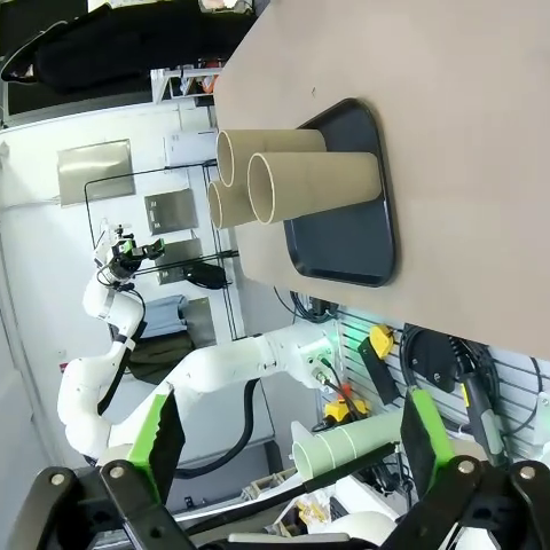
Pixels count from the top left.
**Question:** From where this photo was taken, how far away is the black tray?
**Answer:** Around 64.3 centimeters

**Question:** So how long's the cup at column 292, row 186?
**Answer:** Around 17.1 centimeters

**Question:** What's the spatial distance between the black tray at column 345, row 245 and the cup at column 292, row 186?
**Answer:** Around 21.1 centimeters

**Question:** To grasp the cup at column 292, row 186, what opening width is needed?
**Answer:** Around 7.2 centimeters

